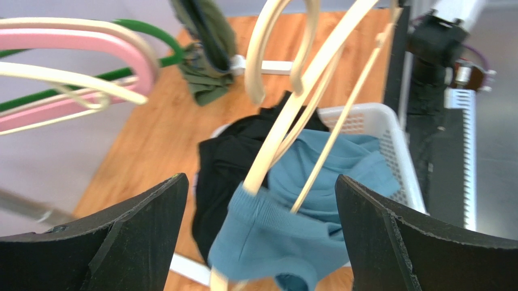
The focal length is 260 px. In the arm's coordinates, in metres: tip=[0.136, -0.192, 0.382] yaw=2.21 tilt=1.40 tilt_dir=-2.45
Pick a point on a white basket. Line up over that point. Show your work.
White basket: at (371, 120)
Going straight down, the gripper lands at: (325, 260)
Offset right in the image ≈ 0.113 m
Offset up in the image ≈ 0.225 m
Image right, in the arm's axes = (cos(yaw), sin(yaw)) = (cos(2.21), sin(2.21)) = (-0.597, 0.803)
Image up, in the arm's axes = (-sin(yaw), cos(yaw)) = (-0.803, -0.597)
Move = offset right × image right + offset up × image up = 0.113 × (-0.597, 0.803) + 0.225 × (-0.803, -0.597) = (-0.248, -0.044) m
Goal = tip + move = (0.136, -0.192) + (-0.248, -0.044) = (-0.112, -0.236) m
Distance to move = √((-0.248)² + (-0.044)²) = 0.252 m
Lined up before moving (within 0.02 m)? 0.252 ≥ 0.02, so no
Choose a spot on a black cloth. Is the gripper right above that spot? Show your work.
Black cloth: at (229, 150)
Going straight down, the gripper lands at: (325, 260)
Offset right in the image ≈ -0.127 m
Offset up in the image ≈ 0.156 m
Image right, in the arm's axes = (cos(yaw), sin(yaw)) = (cos(2.21), sin(2.21)) = (-0.597, 0.803)
Image up, in the arm's axes = (-sin(yaw), cos(yaw)) = (-0.803, -0.597)
Move = offset right × image right + offset up × image up = -0.127 × (-0.597, 0.803) + 0.156 × (-0.803, -0.597) = (-0.049, -0.195) m
Goal = tip + move = (0.136, -0.192) + (-0.049, -0.195) = (0.087, -0.387) m
Distance to move = √((-0.049)² + (-0.195)²) = 0.201 m
Lined up (within 0.02 m)? 0.201 ≥ 0.02, so no
